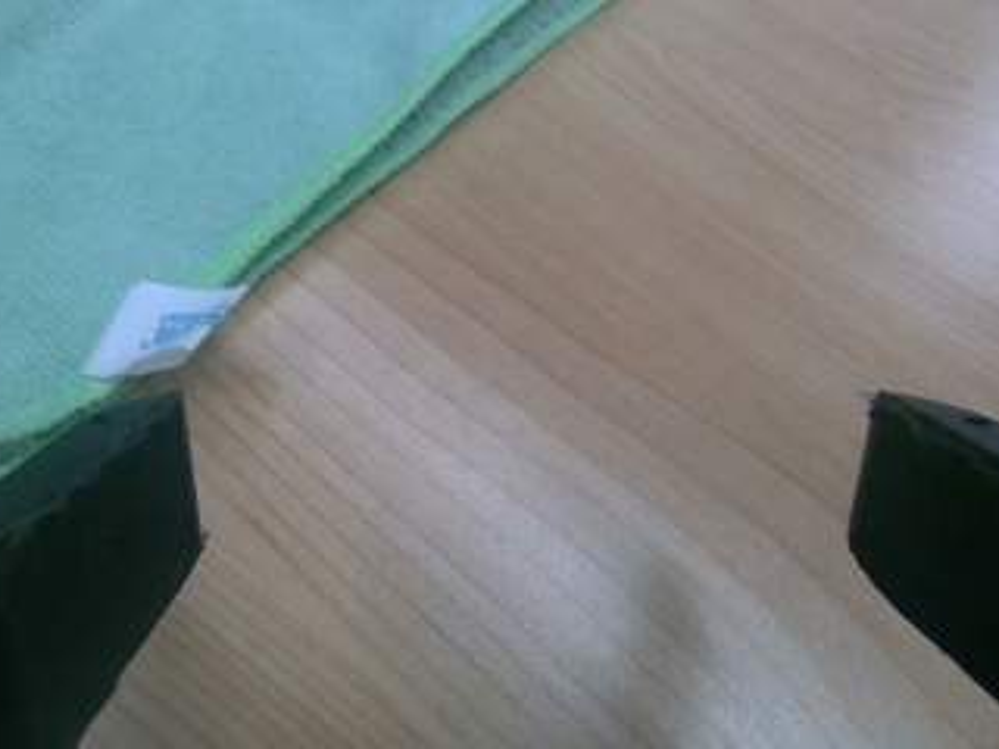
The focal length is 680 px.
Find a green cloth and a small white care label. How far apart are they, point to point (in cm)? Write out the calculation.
Green cloth: pixel (63, 148), depth ≈ 16.2 cm
Small white care label: pixel (167, 319), depth ≈ 13.6 cm
Offset in the image plane ≈ 5.7 cm
Depth offset = 16.2 − 13.6 = 2.6 cm
Total distance = √(offset in the image plane² + depth offset²) = √(5.7² + 2.6²) = 6.3 cm
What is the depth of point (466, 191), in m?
0.174
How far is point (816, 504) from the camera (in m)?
0.139
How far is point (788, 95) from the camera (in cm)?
19.8
